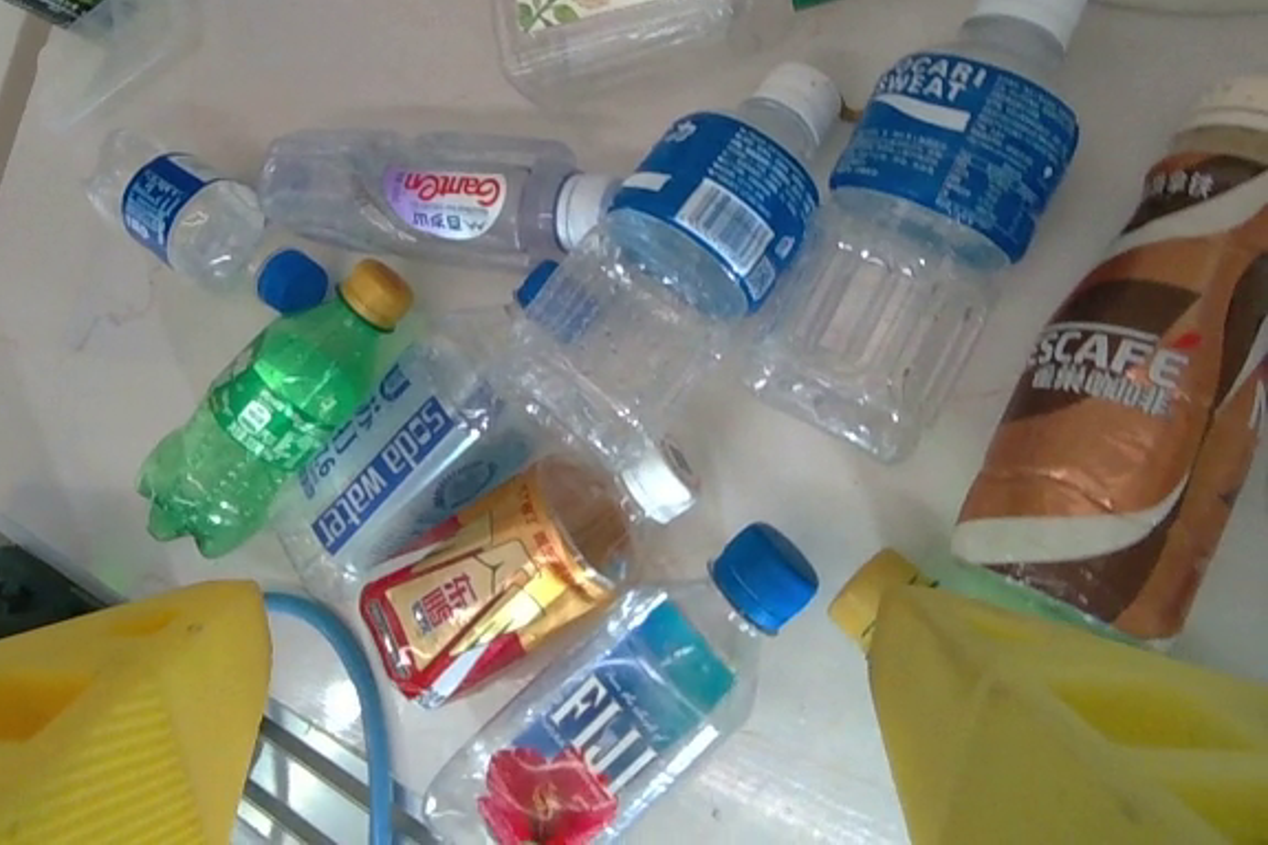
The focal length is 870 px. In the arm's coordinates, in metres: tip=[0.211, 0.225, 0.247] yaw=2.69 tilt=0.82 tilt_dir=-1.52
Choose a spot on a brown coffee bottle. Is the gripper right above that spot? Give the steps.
Brown coffee bottle: at (1112, 405)
Going straight down, the gripper lands at: (881, 554)
Offset right in the image ≈ 0.069 m
Offset up in the image ≈ 0.041 m
Image right, in the arm's axes = (cos(yaw), sin(yaw)) = (cos(2.69), sin(2.69)) = (-0.900, 0.436)
Image up, in the arm's axes = (-sin(yaw), cos(yaw)) = (-0.436, -0.900)
Move = offset right * image right + offset up * image up = 0.069 * (-0.900, 0.436) + 0.041 * (-0.436, -0.900) = (-0.080, -0.007) m
Target = tip + move = (0.211, 0.225) + (-0.080, -0.007) = (0.131, 0.218) m
Length of the move = sqrt((-0.080)^2 + (-0.007)^2) = 0.080 m
Lined up (within 0.02 m)? 0.080 >= 0.02, so no
